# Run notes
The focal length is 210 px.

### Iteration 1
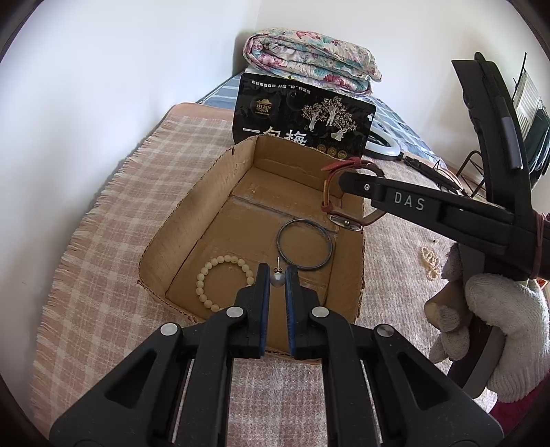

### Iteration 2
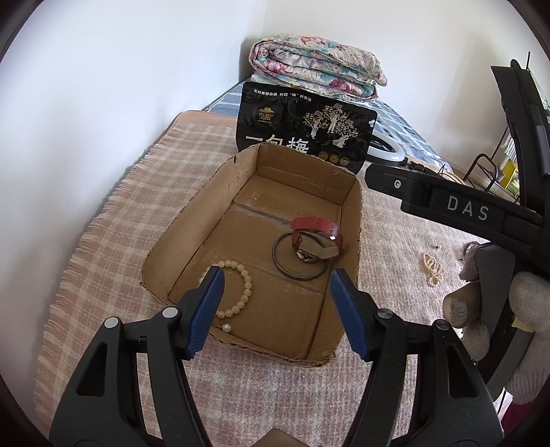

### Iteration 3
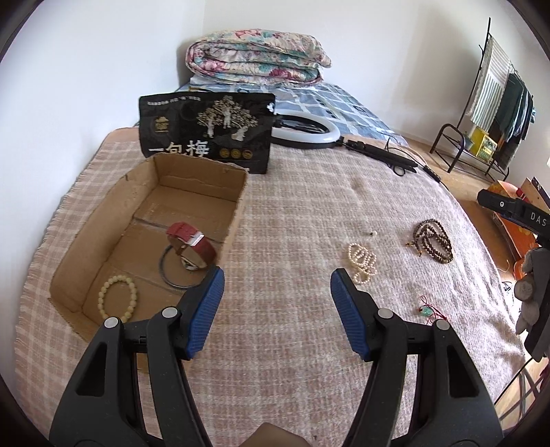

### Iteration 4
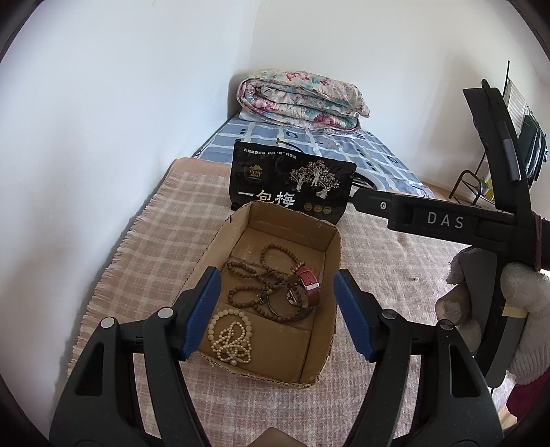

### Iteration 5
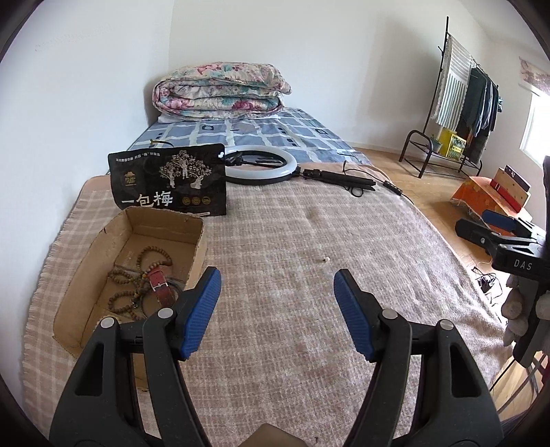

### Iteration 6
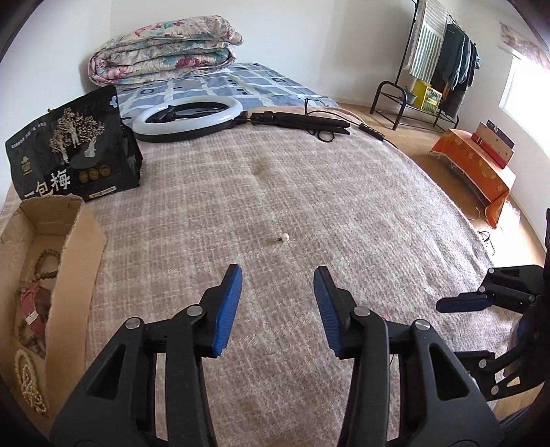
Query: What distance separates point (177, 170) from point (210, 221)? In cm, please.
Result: 11.1 centimetres or so.
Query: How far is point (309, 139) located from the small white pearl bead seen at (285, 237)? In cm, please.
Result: It comes to 24.2 centimetres.
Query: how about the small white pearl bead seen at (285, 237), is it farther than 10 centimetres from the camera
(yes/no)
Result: yes
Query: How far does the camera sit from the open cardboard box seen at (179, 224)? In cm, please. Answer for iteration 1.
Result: 18.6 centimetres or so.
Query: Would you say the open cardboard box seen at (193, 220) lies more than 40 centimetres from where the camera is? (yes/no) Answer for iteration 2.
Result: no
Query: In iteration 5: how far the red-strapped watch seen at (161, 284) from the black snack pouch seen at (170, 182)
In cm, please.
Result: About 20.8 centimetres, straight-line.
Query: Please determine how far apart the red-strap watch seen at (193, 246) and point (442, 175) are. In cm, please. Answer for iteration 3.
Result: That's roughly 186.9 centimetres.
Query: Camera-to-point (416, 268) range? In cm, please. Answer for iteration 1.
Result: Somewhere near 26.5 centimetres.
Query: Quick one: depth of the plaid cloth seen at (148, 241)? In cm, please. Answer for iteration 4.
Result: Its depth is about 33.0 centimetres.
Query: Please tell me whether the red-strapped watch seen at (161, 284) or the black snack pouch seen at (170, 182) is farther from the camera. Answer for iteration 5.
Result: That's the black snack pouch.
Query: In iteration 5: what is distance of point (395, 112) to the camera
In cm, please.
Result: Roughly 170.9 centimetres.
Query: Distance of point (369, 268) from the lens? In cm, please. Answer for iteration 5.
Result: It's roughly 35.0 centimetres from the lens.
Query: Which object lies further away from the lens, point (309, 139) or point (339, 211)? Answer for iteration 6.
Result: Point (309, 139) is the farther one.
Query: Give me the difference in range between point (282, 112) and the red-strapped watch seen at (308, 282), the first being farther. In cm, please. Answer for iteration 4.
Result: Approximately 79.2 centimetres.
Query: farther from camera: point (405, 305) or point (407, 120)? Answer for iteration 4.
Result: Point (407, 120) is farther.
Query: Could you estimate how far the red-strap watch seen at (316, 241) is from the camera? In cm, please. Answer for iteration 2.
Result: Estimated at 22.3 centimetres.
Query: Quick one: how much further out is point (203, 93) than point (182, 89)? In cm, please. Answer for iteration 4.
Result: Close to 16.4 centimetres.
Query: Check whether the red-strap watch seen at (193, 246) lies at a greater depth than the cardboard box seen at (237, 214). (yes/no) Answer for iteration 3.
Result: no
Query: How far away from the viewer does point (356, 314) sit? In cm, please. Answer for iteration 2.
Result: Its depth is about 7.6 centimetres.
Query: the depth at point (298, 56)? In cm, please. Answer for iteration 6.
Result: That's 130.3 centimetres.
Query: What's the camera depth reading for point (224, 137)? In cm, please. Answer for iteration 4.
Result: About 84.7 centimetres.
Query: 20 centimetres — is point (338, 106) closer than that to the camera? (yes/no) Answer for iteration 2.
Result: no
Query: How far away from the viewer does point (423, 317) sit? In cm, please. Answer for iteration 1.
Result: It's about 21.0 centimetres away.
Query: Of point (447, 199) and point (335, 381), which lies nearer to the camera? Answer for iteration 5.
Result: Point (335, 381) is closest.
